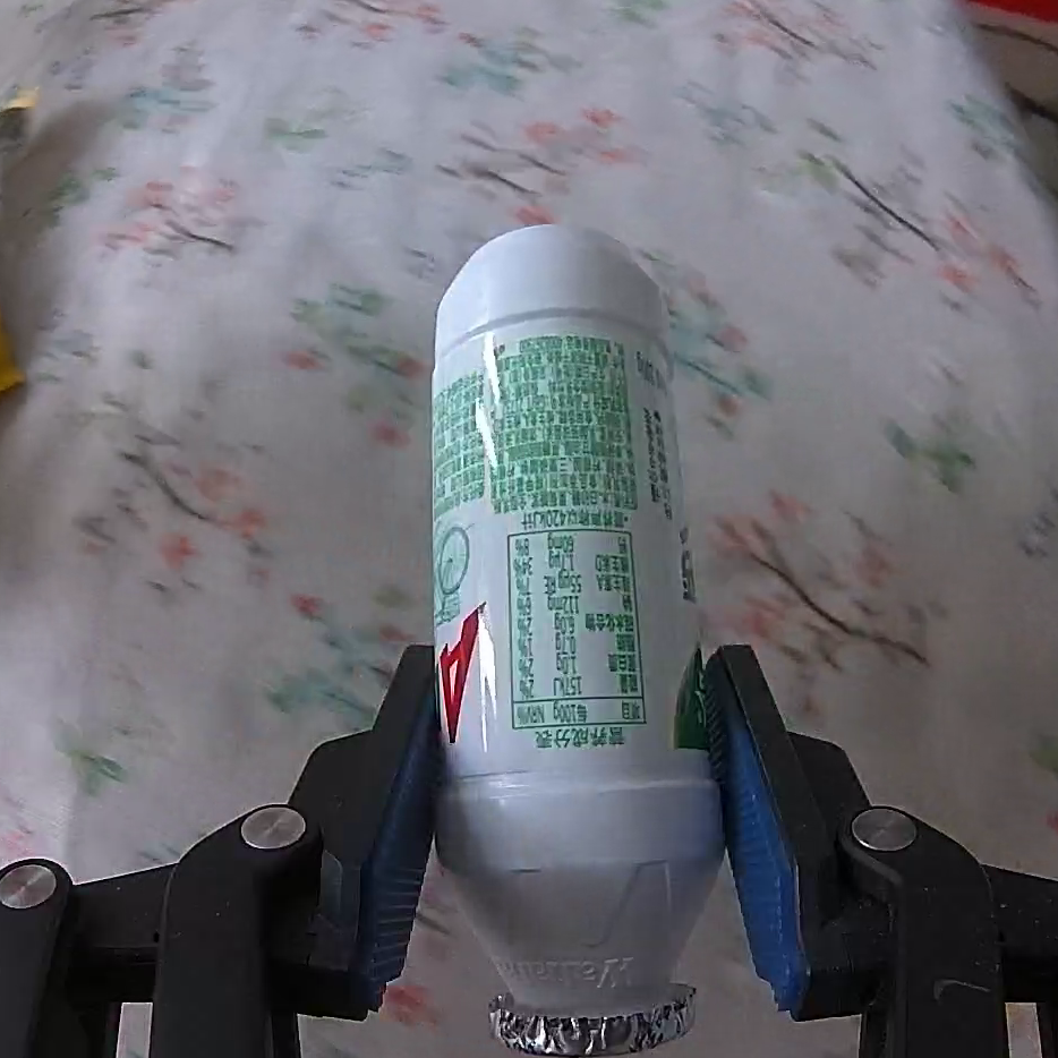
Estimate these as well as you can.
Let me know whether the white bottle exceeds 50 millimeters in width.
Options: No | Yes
No
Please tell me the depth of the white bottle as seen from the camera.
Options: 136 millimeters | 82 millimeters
82 millimeters
